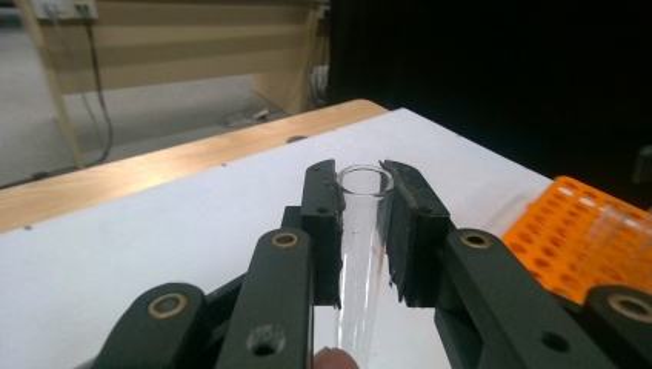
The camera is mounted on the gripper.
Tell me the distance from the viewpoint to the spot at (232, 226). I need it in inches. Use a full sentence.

The spot at (232, 226) has a depth from the camera of 13.4 in.

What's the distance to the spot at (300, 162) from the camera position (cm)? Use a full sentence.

The distance from the camera to the spot at (300, 162) is 45.7 cm.

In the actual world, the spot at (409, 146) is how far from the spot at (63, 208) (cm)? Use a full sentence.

The vector from the spot at (409, 146) to the spot at (63, 208) has a length of 46.2 cm.

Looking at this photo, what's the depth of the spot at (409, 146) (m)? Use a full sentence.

The camera is separated from the spot at (409, 146) by 0.536 m.

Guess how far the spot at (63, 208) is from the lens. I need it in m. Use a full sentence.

The spot at (63, 208) lies at roughly 0.351 m from the camera.

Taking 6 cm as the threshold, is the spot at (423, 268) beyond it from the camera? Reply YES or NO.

YES

